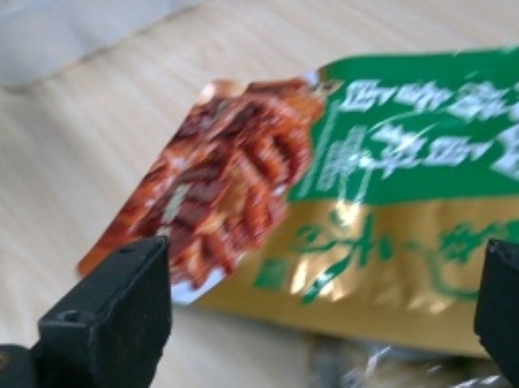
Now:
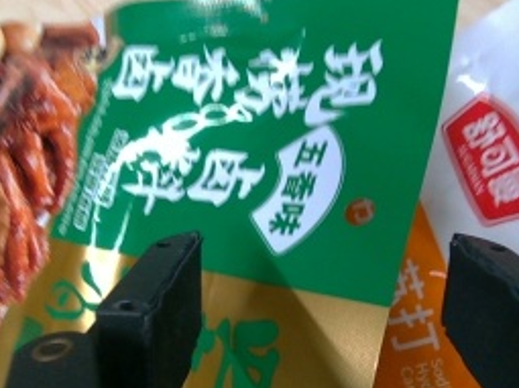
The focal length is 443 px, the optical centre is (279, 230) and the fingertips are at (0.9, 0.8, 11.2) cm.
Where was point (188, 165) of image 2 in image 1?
[418, 146]
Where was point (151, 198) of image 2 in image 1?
[389, 166]
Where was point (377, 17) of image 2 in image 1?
out of view
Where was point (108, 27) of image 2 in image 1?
[323, 75]
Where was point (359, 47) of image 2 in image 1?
out of view
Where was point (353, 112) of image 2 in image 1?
out of view
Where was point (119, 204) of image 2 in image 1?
[357, 173]
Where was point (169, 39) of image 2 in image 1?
[388, 76]
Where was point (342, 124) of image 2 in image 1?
out of view
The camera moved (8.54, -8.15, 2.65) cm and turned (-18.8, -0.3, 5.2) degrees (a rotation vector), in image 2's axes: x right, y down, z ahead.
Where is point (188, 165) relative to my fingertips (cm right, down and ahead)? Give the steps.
Match in image 1: (418, 146)
Lens distortion: small
Without the rotation = (418, 146) rotated by (18.8, 0.3, -5.2) degrees = (423, -36)
Parallax in x = 423 − 188 = 235 px
Pixels from centre = 423 − 279 = 144 px
Depth = (focal length × move right − pixels from centre × move ahead) ÷ parallax = (443 × 8.54 − 144 × 2.65) ÷ 235 = (3783.22 − 381.6) ÷ 235 = 3401.62 ÷ 235 = 14.5 cm
Right of the camera = (x − centre x) × depth ÷ focal length = (188 − 279) × 14.5 ÷ 443 = -3.0 cm
Down from the camera = (y − centre y) × depth ÷ focal length = (165 − 230) × 14.5 ÷ 443 = -2.1 cm
From the fingertips = (right, down, depth) − fingertips = (-3.0, -2.1, 14.5) − (0.9, 0.8, 11.2) = (-3.9, -2.9, 3.3) cm
Between the fingers? no
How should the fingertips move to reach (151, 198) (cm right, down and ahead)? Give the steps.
Match in image 1: (389, 166)
Lens distortion: small
Without the rotation = (389, 166) rotated by (18.8, 0.3, -5.2) degrees = (390, -8)
Parallax in x = 390 − 151 = 239 px
Pixels from centre = 390 − 279 = 111 px
Depth = (focal length × move right − pixels from centre × move ahead) ÷ parallax = (443 × 8.54 − 111 × 2.65) ÷ 239 = (3783.22 − 294.15) ÷ 239 = 3489.07 ÷ 239 = 14.6 cm
Right of the camera = (x − centre x) × depth ÷ focal length = (151 − 279) × 14.6 ÷ 443 = -4.2 cm
Down from the camera = (y − centre y) × depth ÷ focal length = (198 − 230) × 14.6 ÷ 443 = -1.1 cm
From the fingertips = (right, down, depth) − fingertips = (-4.2, -1.1, 14.6) − (0.9, 0.8, 11.2) = (-5.1, -1.9, 3.4) cm
Between the fingers? no
